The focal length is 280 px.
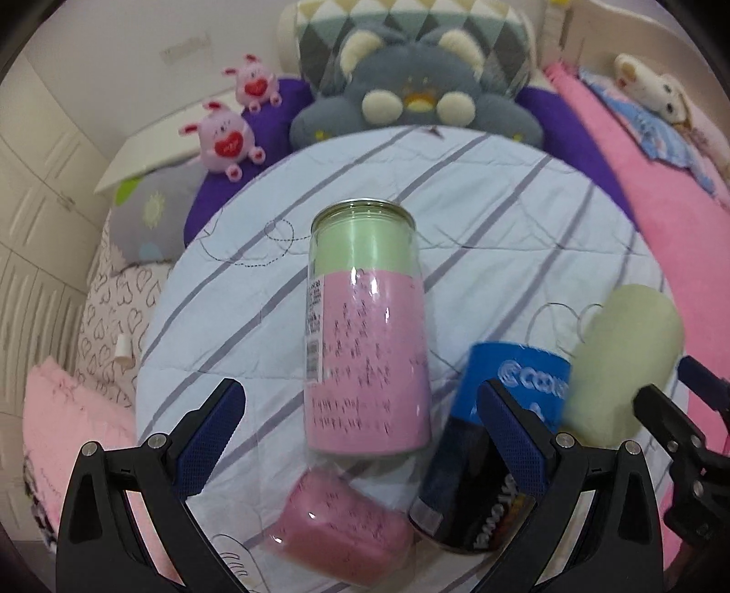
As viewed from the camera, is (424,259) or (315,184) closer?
(424,259)

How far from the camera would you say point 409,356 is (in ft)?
0.429

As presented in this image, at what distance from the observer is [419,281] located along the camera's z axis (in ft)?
0.509

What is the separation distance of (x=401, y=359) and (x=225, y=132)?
51.1 centimetres

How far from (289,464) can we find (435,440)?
0.100m

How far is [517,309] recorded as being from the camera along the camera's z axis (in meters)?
0.183

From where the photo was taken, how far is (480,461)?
0.356 ft

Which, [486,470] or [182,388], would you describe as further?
[182,388]

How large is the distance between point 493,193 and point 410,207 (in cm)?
8.1

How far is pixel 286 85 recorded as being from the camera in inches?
22.90

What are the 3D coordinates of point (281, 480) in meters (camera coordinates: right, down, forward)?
(-0.054, 0.126, 0.162)

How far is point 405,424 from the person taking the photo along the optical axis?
0.390 ft

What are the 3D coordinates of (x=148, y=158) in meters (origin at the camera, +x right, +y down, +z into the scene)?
(-0.842, -0.564, 0.786)

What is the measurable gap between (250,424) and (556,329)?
0.778ft

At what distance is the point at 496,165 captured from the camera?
0.759 ft

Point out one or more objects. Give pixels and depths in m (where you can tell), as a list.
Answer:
- pink cup (342, 538): 0.100 m
- round striped table (525, 237): 0.202 m
- pale green cup (625, 370)

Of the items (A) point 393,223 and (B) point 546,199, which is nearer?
(A) point 393,223

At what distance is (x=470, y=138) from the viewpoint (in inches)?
9.78
